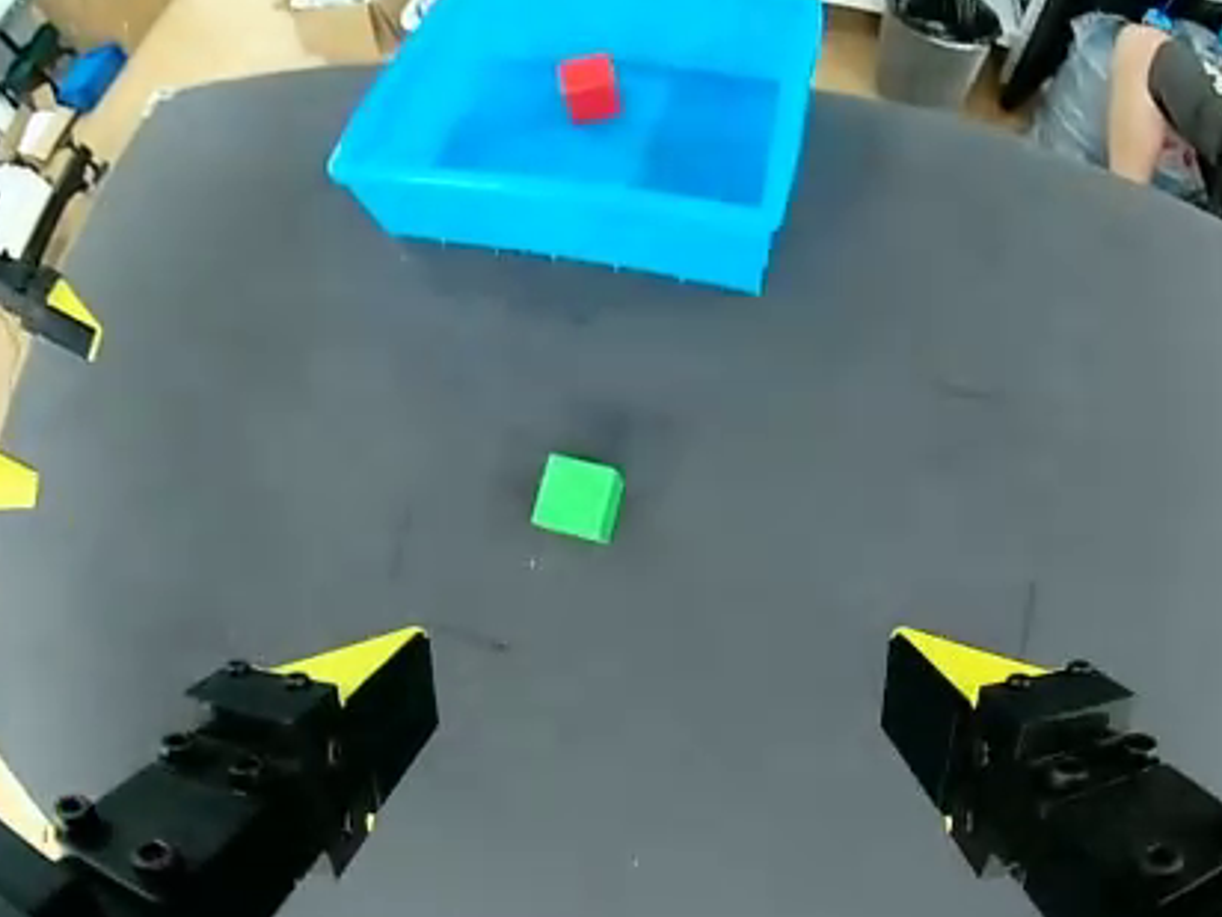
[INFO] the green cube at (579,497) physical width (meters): 0.033
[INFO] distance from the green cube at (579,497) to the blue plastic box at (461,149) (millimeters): 234
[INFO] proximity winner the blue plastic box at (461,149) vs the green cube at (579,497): green cube
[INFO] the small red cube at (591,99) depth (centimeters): 31.8
